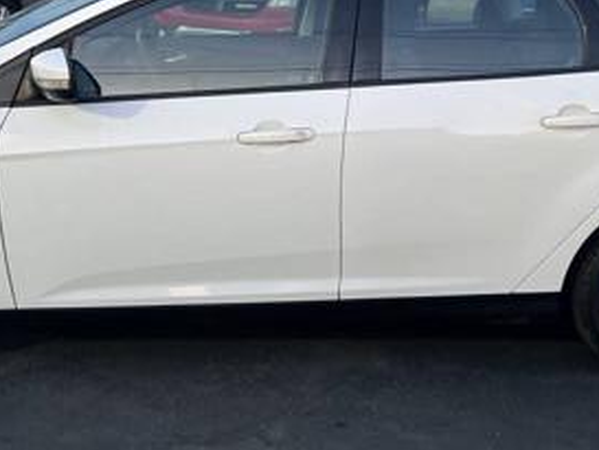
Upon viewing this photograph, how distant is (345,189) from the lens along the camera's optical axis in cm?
403

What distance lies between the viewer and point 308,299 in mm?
4164

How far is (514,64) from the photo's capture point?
13.5 ft

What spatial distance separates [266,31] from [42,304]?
1.26 m

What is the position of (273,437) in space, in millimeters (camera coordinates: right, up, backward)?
(-87, -697, -3809)

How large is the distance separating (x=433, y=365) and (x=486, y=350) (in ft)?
0.94

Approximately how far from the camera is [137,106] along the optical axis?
3992mm

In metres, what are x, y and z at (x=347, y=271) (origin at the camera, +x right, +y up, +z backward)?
(0.17, -0.16, -4.14)

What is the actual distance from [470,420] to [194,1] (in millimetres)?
1764

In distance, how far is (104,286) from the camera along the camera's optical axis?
4103 millimetres

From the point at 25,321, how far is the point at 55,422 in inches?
21.7

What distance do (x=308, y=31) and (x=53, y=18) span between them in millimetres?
953

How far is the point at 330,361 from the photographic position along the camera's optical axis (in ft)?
14.5

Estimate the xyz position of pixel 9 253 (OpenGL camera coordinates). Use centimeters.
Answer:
(-102, -10, -404)

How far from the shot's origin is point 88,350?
446 centimetres

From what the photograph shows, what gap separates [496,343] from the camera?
464 cm

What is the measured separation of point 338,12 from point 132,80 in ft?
2.55

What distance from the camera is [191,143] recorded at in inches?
156
